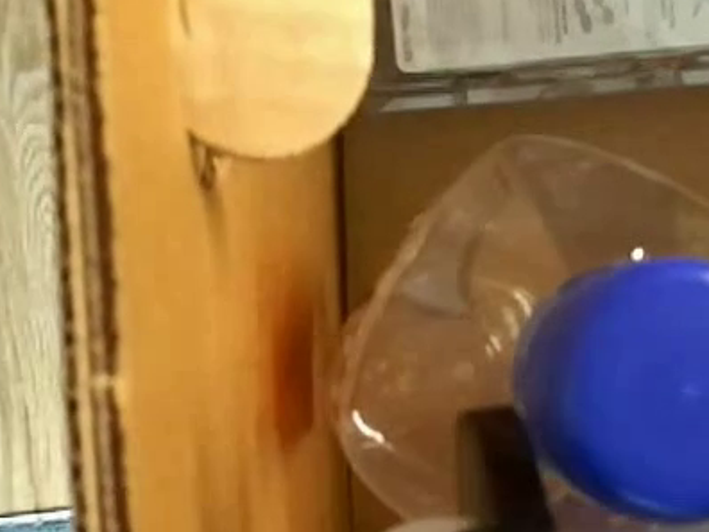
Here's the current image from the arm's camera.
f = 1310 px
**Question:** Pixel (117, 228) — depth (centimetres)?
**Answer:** Approximately 13.6 centimetres

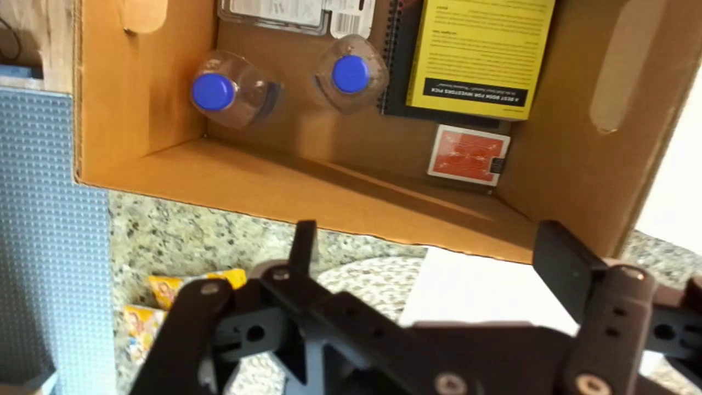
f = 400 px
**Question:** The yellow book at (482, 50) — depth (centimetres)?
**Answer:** Approximately 45.7 centimetres

